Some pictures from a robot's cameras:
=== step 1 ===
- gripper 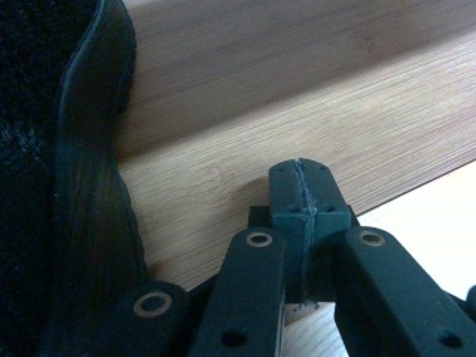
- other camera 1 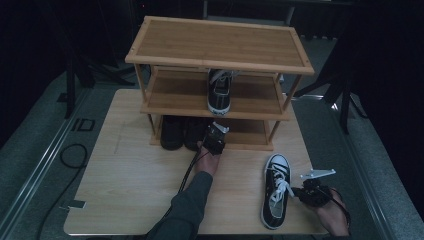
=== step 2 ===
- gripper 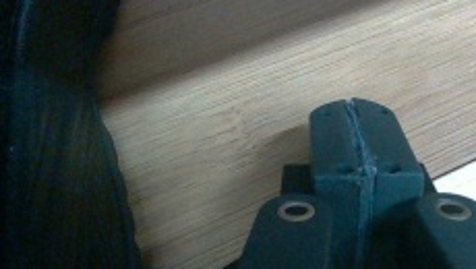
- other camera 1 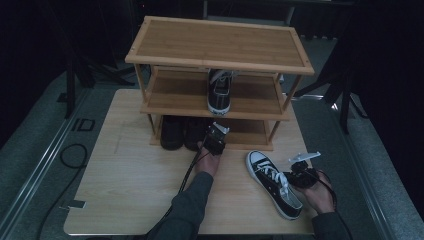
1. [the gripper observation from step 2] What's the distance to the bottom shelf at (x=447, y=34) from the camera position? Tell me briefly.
Roughly 126 millimetres.
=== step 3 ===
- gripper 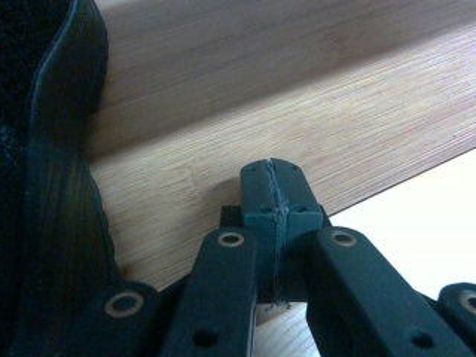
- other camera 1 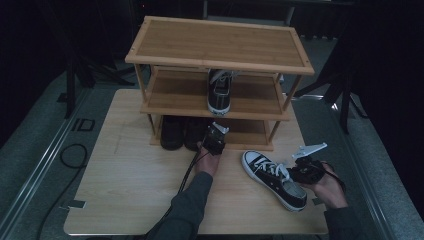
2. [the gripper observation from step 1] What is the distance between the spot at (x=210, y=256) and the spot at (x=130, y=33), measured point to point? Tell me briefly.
approx 121 millimetres
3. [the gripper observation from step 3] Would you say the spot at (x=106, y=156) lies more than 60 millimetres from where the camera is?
Yes
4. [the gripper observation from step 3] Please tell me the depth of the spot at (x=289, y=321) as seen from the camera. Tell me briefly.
Maybe 90 millimetres.
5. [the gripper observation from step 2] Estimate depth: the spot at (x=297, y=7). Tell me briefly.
140 millimetres from the camera.
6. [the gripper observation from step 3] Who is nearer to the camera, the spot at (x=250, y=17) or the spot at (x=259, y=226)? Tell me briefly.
Pretty sure it's the spot at (x=259, y=226).
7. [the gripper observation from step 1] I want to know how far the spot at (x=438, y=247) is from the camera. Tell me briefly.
I'd estimate 103 millimetres.
